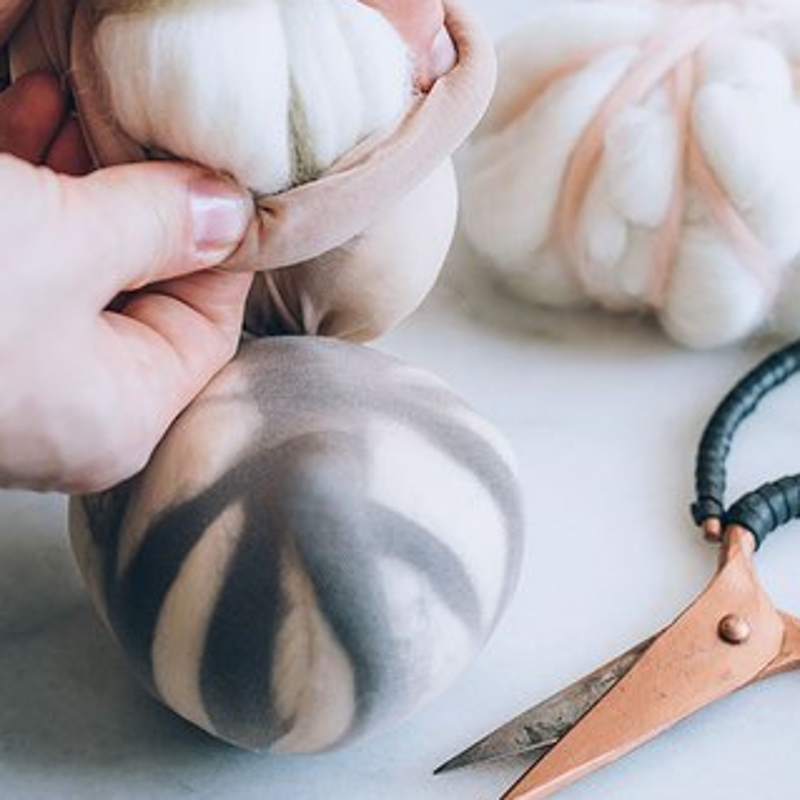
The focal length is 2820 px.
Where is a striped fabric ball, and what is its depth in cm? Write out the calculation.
Pixel: (307, 545)
Edges: (121, 645), (497, 440)
Apparent size = √((497 - 121)² + (645 - 440)²) = 428 px
Actual size ≈ 6.9 cm
Depth = focal length · actual size / apparent size = 2820 · 6.9 / 428 = 45.5 cm
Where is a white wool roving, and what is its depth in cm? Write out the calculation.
Pixel: (244, 68)
Edges: (94, 38), (410, 101)
Apparent size = √((410 - 94)² + (101 - 38)²) = 322 px
Actual size ≈ 5.2 cm
Depth = focal length · actual size / apparent size = 2820 · 5.2 / 322 = 45.5 cm
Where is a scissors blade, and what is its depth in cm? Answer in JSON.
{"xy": [663, 683], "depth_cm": 47.6}
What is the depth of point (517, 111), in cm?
58.5
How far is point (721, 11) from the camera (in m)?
0.573
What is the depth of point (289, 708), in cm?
44.8
